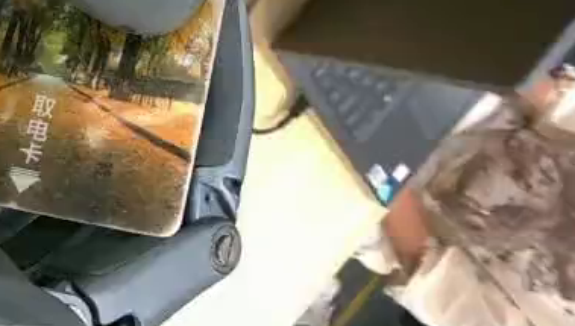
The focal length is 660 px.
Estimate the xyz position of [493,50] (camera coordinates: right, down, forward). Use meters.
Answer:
(0.098, -0.055, 0.329)

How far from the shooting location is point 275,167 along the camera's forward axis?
0.592 metres

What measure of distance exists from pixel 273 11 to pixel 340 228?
26.7 centimetres

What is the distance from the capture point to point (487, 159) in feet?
3.489

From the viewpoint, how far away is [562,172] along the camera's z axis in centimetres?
102.1

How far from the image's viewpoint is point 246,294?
64.7cm

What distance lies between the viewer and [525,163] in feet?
3.414

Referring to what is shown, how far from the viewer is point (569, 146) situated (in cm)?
103.6

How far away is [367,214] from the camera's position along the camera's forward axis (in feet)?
2.365

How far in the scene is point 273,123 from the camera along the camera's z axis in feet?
1.870

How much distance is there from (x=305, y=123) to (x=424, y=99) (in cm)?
14.4

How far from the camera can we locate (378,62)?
39.6 cm

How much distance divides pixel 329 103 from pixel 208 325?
23.7cm

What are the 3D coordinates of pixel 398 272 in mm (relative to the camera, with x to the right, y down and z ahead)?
(168, 168, 1092)

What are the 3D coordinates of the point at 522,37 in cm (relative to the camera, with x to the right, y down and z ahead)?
(10.8, -6.0, 32.1)

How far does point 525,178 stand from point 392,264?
0.782 feet

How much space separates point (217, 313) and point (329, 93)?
231 mm
